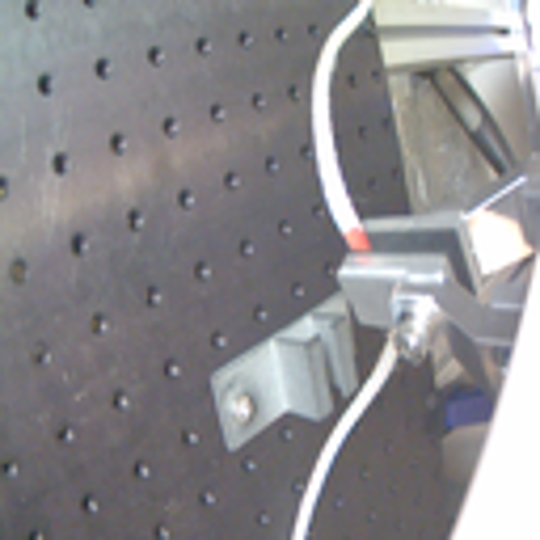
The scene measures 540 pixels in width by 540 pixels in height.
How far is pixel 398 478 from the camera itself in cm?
28.1

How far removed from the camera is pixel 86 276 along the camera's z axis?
16.6 cm

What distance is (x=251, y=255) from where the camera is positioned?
0.211 meters

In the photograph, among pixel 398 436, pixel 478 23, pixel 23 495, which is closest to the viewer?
pixel 23 495

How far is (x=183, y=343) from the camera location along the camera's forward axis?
0.190 metres

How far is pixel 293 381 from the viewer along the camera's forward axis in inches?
8.28

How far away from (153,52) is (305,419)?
0.156 meters

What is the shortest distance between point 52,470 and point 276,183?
5.60 inches

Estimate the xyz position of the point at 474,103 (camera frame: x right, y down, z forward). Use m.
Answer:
(0.251, -0.155, 0.492)

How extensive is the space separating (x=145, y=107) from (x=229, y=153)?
4.4cm

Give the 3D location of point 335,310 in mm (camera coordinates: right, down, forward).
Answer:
(37, 15, 240)

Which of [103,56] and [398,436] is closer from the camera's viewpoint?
[103,56]

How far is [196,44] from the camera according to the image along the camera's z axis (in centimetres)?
19.5

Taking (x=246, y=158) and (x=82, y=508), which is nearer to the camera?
(x=82, y=508)

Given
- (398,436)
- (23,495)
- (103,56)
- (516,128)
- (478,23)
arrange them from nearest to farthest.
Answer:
(23,495)
(103,56)
(398,436)
(478,23)
(516,128)

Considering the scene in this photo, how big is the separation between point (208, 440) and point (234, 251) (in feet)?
0.217

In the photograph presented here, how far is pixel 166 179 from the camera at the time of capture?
0.186 m

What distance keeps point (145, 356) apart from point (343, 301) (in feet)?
0.370

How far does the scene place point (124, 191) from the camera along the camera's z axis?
0.175m

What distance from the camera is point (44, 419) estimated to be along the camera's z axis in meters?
0.154

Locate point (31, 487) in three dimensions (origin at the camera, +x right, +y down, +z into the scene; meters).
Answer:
(-0.090, 0.061, 0.150)

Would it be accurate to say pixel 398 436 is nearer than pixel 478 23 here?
Yes

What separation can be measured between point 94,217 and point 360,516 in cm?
20.1
